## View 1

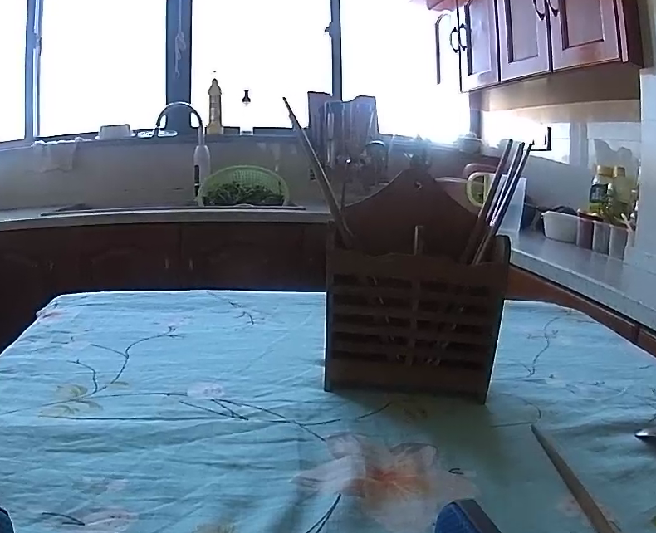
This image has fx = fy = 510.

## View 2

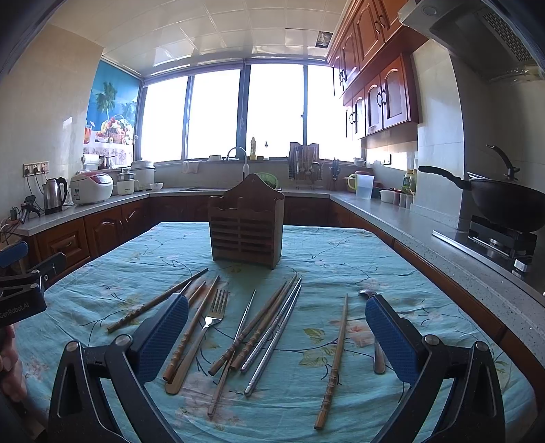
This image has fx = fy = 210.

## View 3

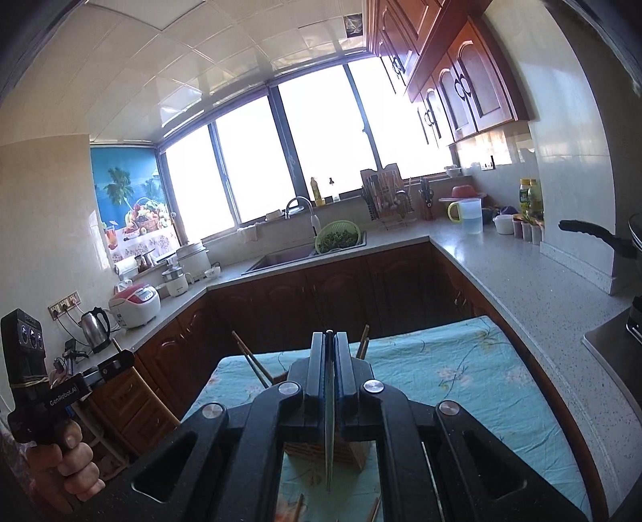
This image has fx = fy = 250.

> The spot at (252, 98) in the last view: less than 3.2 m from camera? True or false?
true
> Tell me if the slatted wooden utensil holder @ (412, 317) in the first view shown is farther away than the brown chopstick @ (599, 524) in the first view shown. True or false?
true
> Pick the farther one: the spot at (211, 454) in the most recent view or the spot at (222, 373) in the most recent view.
spot at (222, 373) in the most recent view
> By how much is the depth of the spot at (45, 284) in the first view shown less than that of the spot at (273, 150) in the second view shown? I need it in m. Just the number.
0.71
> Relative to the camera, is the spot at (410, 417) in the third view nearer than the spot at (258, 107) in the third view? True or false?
true
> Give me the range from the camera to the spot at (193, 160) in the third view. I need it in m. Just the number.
1.96
